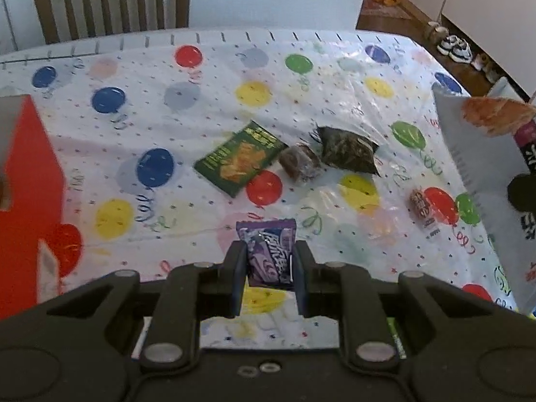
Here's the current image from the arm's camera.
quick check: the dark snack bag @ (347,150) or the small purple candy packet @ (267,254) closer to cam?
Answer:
small purple candy packet
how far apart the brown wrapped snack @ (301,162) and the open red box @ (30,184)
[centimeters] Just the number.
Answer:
23.7
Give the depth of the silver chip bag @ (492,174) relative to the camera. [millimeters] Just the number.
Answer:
164
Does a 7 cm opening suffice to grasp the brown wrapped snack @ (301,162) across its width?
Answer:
Yes
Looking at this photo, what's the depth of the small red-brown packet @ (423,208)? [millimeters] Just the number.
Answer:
335
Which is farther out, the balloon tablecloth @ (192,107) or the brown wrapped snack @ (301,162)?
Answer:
balloon tablecloth
